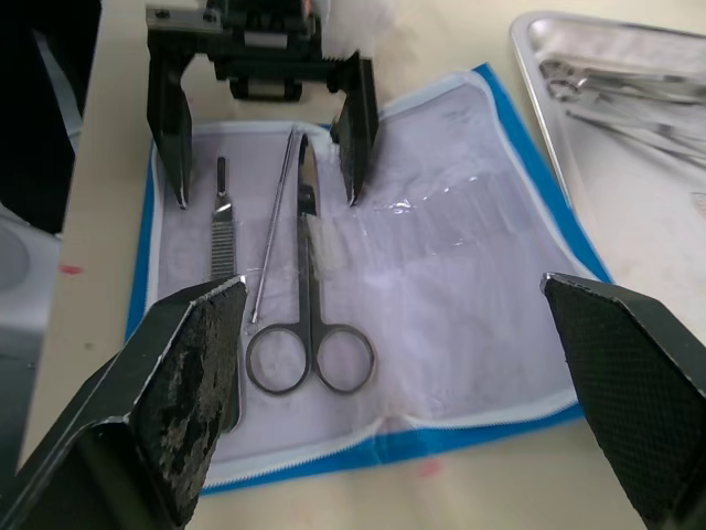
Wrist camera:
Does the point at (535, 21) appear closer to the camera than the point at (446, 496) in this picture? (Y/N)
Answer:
N
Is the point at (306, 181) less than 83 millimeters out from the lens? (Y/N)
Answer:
N
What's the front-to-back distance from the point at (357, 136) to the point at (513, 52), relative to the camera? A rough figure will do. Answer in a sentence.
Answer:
With the point at (357, 136) set to zero depth, the point at (513, 52) sits at 94 millimeters.
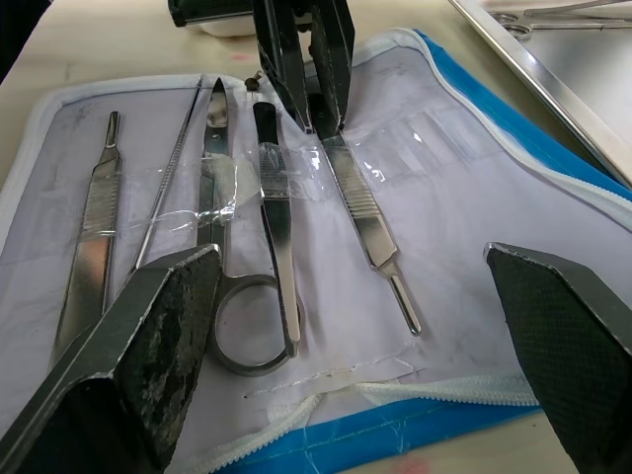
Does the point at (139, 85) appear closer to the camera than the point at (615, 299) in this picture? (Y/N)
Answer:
N
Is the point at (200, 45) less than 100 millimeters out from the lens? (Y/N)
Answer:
N
